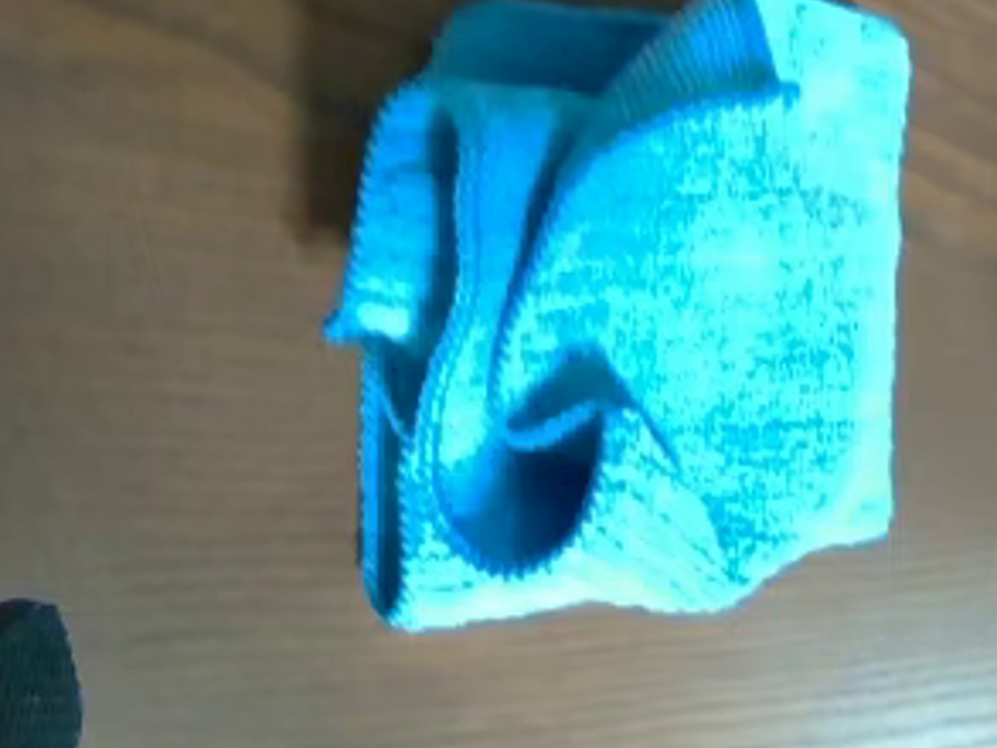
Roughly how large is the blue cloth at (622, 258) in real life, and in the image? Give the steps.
Real size: about 12.4 cm
Edge pixels: (607, 10), (645, 607)
Apparent size = sqrt((645 - 607)^2 + (607 - 10)^2) = 598 px
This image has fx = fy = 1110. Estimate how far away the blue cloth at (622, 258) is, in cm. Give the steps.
Distance from the camera = focal length * real size / apparent size = 1110 * 12.4 / 598 = 23.0 cm
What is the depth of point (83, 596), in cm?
19.8
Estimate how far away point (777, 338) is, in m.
0.237
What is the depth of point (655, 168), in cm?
20.4
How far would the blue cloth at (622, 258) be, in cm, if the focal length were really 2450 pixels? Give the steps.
Distance from the camera = focal length * real size / apparent size = 2450 * 12.4 / 598 = 50.8 cm
